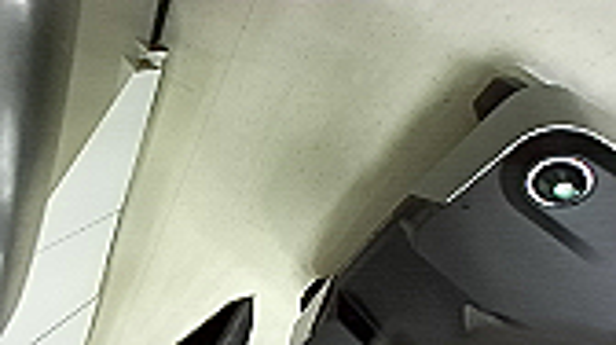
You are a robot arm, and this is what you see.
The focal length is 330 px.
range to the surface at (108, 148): 73.9 centimeters
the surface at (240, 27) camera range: 70.9 centimeters
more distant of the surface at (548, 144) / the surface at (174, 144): the surface at (174, 144)
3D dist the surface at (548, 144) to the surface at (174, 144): 82.2 centimeters
